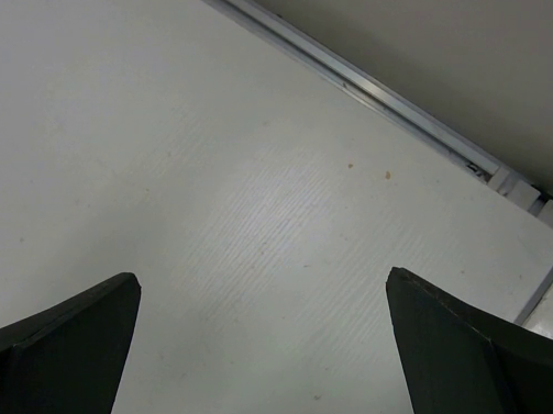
the point at (391, 85) depth (from camera):
40.2 centimeters
the point at (546, 343) z-depth:
8.1 centimeters
the point at (398, 241) range from camera:
35.3 centimeters
sensor-to-point at (113, 34) distance:
42.9 centimeters
spatial distance the point at (310, 266) to the point at (391, 85):
18.4 centimeters
distance from camera to the point at (281, 246):
36.1 centimeters
measured depth of the point at (310, 266):
35.5 centimeters
the point at (186, 228) observed depth:
37.3 centimeters
